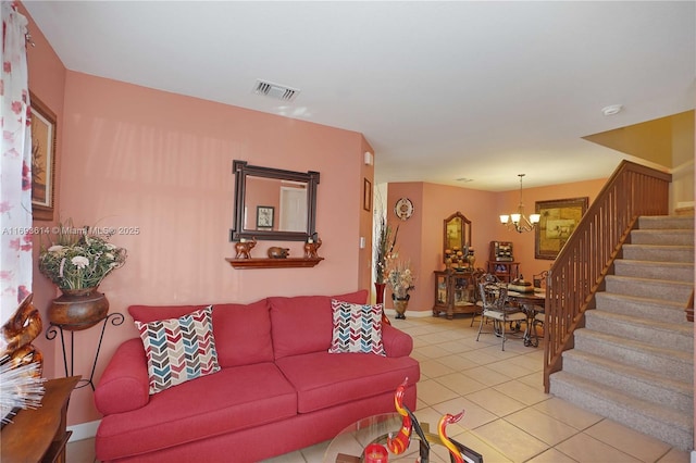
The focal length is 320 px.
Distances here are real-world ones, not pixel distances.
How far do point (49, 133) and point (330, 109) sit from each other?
192 centimetres

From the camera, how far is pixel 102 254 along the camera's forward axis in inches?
79.0

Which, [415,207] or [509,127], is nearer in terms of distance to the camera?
[509,127]

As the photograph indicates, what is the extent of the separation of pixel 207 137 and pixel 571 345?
12.7 ft

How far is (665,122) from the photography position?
470 centimetres

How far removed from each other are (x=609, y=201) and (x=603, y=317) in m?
1.40

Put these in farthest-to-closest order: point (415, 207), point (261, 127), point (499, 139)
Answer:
point (415, 207), point (499, 139), point (261, 127)

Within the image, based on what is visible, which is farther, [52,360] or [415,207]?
[415,207]

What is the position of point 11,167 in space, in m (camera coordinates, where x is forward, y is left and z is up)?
(1.34, 1.42, 0.27)

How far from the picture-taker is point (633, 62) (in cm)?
200

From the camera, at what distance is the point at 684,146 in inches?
176

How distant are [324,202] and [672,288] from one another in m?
3.37

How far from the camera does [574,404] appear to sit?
8.96ft

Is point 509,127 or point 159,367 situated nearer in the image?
point 159,367

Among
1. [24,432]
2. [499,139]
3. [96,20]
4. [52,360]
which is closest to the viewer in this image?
[24,432]

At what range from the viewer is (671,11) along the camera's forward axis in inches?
61.4

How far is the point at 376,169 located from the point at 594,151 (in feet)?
9.15

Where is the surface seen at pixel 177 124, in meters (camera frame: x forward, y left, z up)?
(2.54, 1.36, 0.86)

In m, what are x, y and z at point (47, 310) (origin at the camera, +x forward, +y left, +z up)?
(2.01, 1.90, -0.50)

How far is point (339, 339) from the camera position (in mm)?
2561

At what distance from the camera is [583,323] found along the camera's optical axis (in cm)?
321

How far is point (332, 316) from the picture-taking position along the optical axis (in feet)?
8.83

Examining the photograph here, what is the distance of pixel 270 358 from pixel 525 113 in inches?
116
